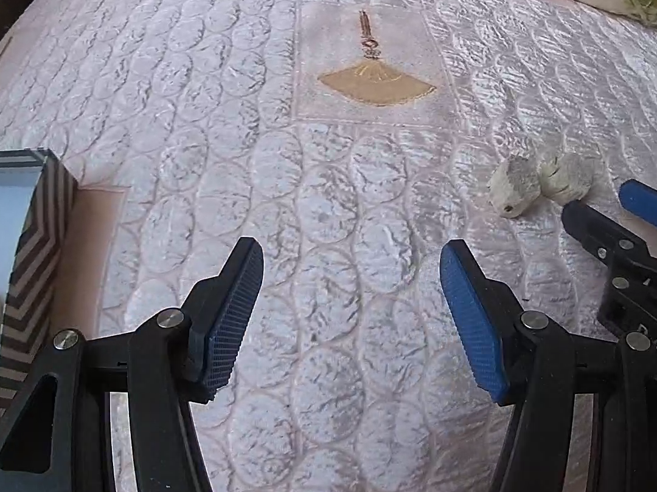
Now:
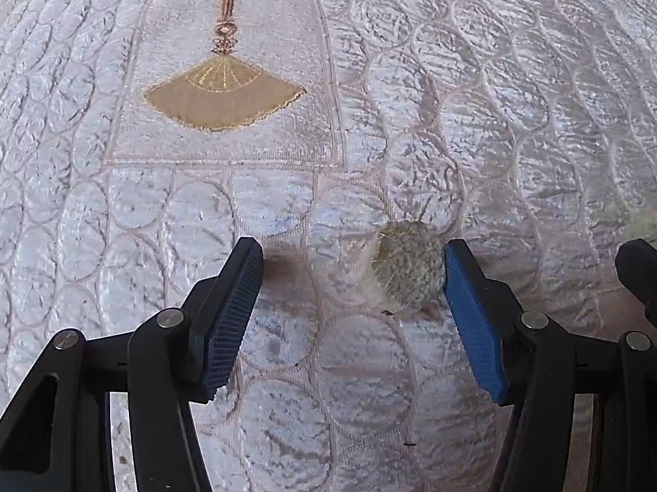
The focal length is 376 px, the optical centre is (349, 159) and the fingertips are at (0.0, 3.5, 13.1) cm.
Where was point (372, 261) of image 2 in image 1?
[505, 174]
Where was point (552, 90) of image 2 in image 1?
[581, 100]
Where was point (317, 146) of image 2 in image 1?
[449, 119]
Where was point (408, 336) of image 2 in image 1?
[517, 229]
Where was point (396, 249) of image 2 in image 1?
[516, 169]
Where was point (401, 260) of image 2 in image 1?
[519, 175]
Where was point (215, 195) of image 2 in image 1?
[388, 143]
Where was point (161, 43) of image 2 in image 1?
[320, 46]
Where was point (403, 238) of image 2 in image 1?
[518, 164]
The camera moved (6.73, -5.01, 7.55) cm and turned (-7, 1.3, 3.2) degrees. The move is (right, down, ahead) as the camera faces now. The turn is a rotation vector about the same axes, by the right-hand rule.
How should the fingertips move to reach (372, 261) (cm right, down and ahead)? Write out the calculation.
In image 1: (505, 174)
Lens distortion: small
With the camera's turn undone = (505, 174) rotated by (7, -1.3, -3.2) degrees = (495, 120)
Shift in y = 120 - 261 = -141 px
Pixels from centre = 120 - 159 = -39 px
Depth = (focal length × move down - pixels from centre × move ahead) / shift = (376 × (-5.01) - (-39) × 7.55) / (-141) = (-1883.76 - (-294.45)) / (-141) = -1589.31 / (-141) = 11.3 cm
Right of the camera = (x - centre x) × depth / focal length = (372 - 349) × 11.3 / 376 = 0.7 cm
Down from the camera = (y - centre y) × depth / focal length = (261 - 159) × 11.3 / 376 = 3.1 cm
From the fingertips = (right, down, depth) - fingertips = (0.7, 3.1, 11.3) - (0.0, 3.5, 13.1) = (0.7, -0.4, -1.8) cm
If I closed now, would that point be between the fingertips? yes
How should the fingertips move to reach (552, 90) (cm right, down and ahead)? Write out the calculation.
In image 1: (581, 100)
Lens distortion: too large to triangulate
Depth by eye ≈ 16.8 cm
Right of the camera ≈ 10.2 cm
Down from the camera ≈ -3.5 cm
From the fingertips = (right, down, depth) - fingertips = (10.2, -3.5, 16.8) - (0.0, 3.5, 13.1) = (10.2, -7.0, 3.7) cm
If I closed now, would that point be between the fingertips? no
